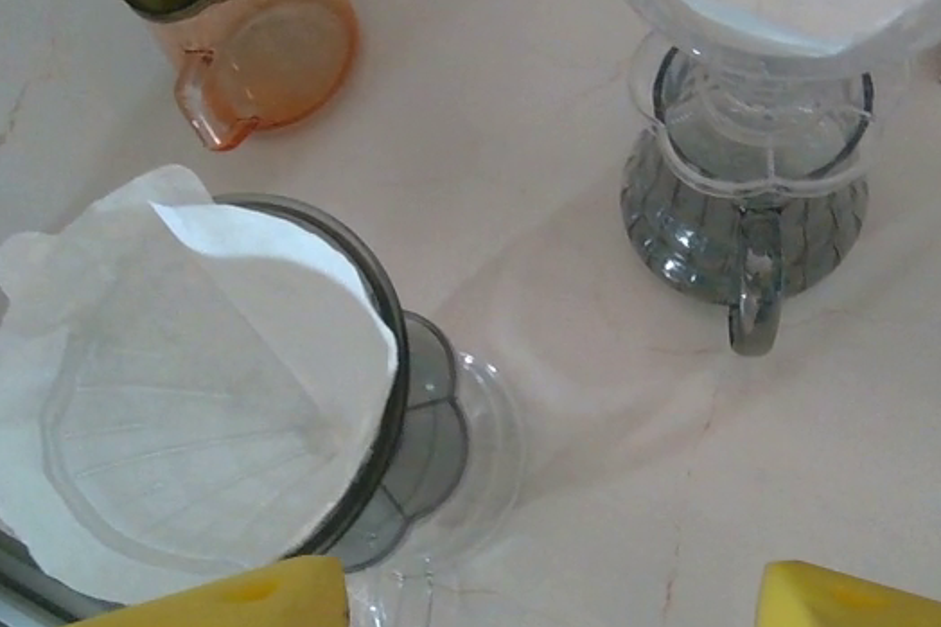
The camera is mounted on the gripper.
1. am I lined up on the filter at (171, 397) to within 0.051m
No.
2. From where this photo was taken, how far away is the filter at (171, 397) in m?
0.200
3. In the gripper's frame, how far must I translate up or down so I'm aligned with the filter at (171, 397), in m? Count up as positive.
-0.032
